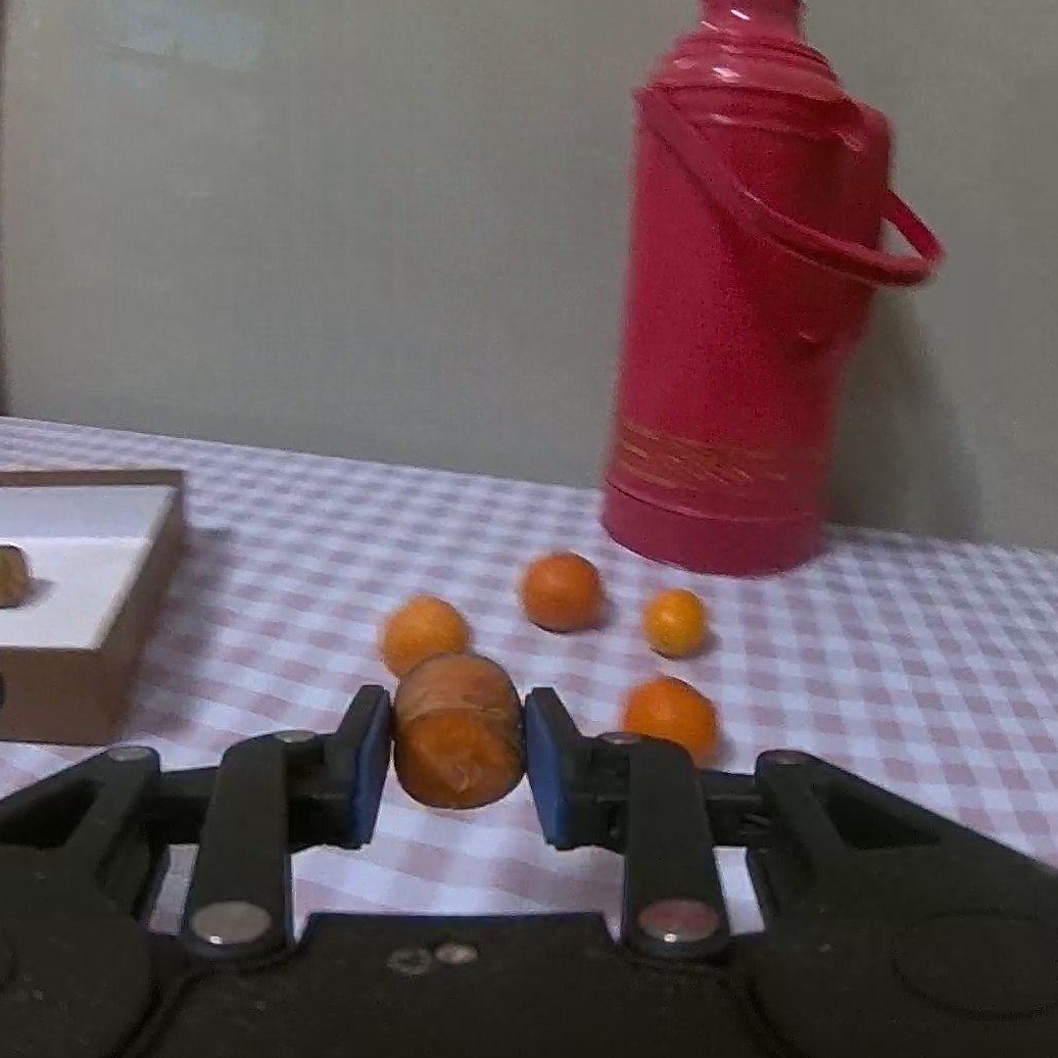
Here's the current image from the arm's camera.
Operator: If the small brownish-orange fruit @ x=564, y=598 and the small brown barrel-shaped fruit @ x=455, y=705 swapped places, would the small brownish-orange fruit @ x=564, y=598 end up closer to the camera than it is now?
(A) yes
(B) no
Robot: A
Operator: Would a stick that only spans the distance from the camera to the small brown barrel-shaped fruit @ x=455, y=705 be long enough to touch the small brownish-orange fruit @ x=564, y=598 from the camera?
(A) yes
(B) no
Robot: B
